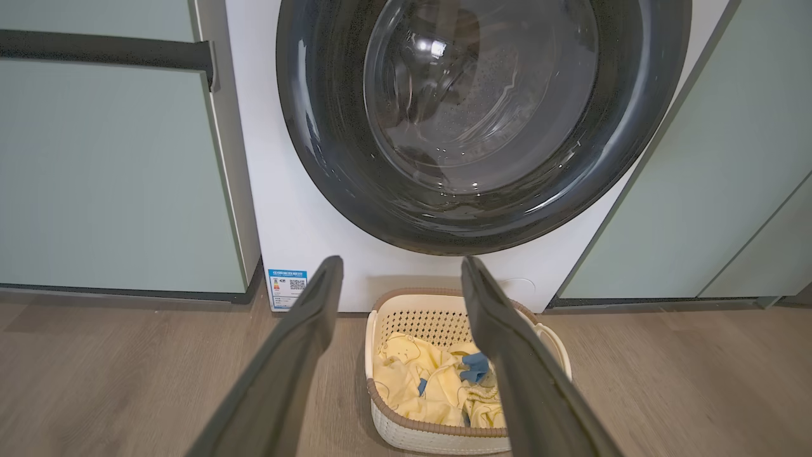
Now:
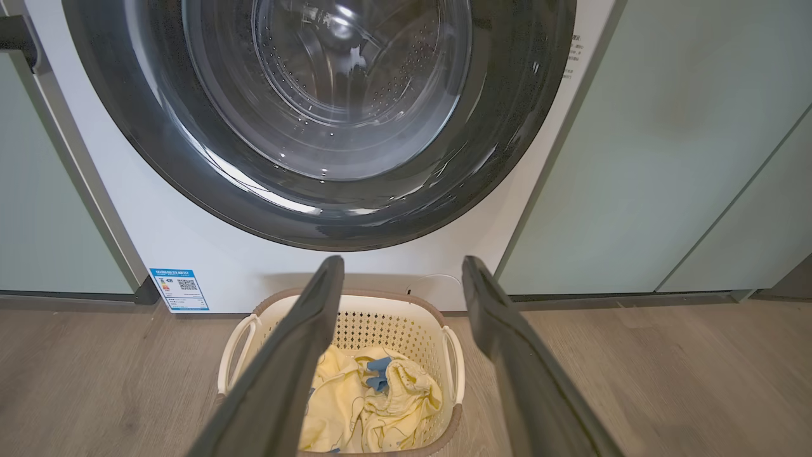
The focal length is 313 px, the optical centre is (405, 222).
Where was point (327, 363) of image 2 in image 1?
[422, 357]
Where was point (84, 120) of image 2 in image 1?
[253, 138]
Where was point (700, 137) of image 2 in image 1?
[751, 162]
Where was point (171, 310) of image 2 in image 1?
[273, 308]
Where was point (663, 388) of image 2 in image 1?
[710, 383]
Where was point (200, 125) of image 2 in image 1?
[358, 146]
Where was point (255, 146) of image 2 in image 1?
[394, 164]
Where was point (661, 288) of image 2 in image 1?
[703, 294]
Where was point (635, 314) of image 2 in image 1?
[676, 318]
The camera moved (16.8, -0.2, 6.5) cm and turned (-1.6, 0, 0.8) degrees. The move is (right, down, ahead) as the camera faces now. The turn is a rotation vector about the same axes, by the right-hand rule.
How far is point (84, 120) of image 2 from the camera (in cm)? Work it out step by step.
Match in image 1: (253, 138)
Lens distortion: too large to triangulate
Estimated depth ≈ 33.6 cm
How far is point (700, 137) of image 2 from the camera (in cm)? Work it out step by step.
Match in image 1: (751, 162)
Lens distortion: too large to triangulate
Estimated depth ≈ 44.7 cm
